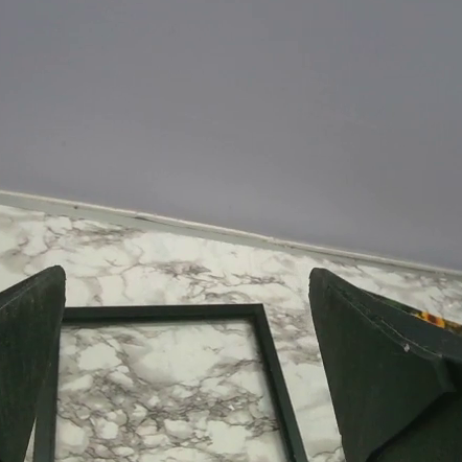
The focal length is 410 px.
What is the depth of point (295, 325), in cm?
70.7
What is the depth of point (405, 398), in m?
0.078
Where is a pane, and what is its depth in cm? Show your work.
Location: (170, 397)
Edges: (59, 396), (268, 396)
Size in pixels = 268 - 59 = 209 px
True size ~ 29.7 cm
Distance = focal length * true size / size in pixels = 410 * 29.7 / 209 = 58.3 cm
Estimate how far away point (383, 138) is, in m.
0.648
